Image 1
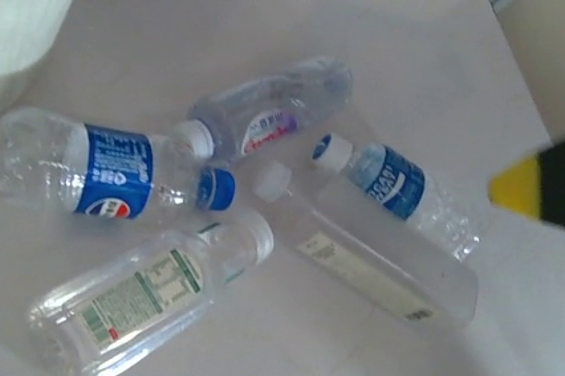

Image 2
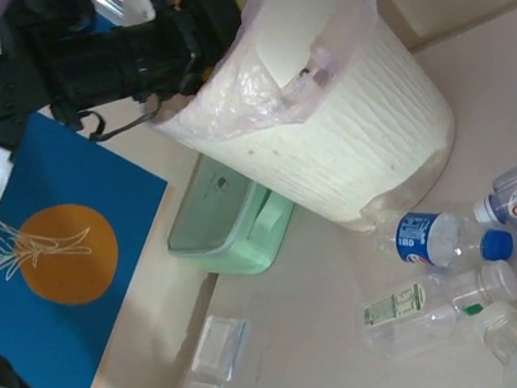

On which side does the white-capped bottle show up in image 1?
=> left
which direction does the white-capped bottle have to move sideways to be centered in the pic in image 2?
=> left
